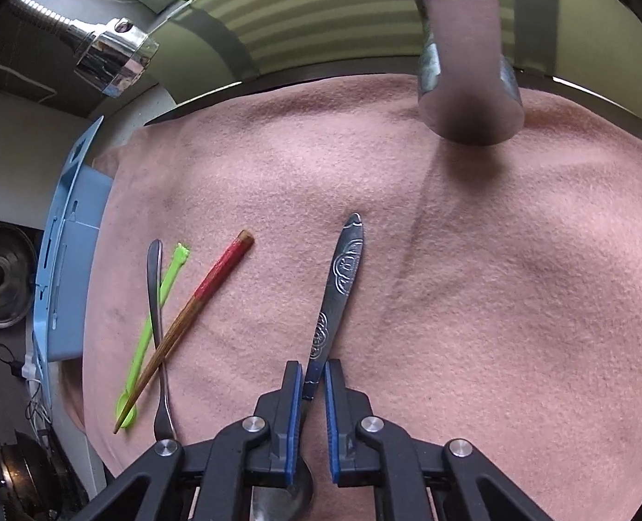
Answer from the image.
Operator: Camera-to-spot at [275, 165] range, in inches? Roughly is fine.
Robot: 6 inches
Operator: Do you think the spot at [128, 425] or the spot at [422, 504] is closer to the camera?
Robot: the spot at [422, 504]
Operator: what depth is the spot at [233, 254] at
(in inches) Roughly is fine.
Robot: 6 inches
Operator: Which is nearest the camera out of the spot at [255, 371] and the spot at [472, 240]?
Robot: the spot at [472, 240]
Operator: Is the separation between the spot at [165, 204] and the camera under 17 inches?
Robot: yes
